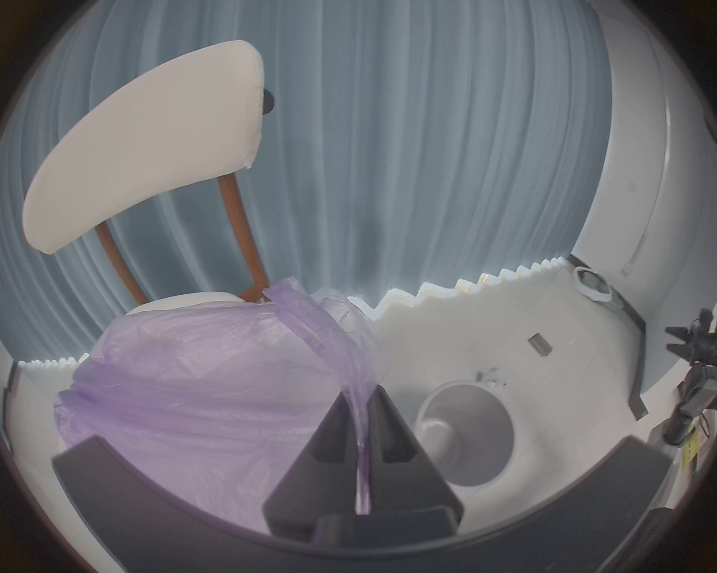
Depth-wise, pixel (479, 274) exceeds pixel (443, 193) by 36.1 centimeters.
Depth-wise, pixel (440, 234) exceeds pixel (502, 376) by 27.4 centimeters.
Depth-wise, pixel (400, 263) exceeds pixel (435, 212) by 18.8 centimeters.
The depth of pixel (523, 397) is 51.9 centimeters.
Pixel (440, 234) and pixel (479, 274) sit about 37.8 centimeters from each other.
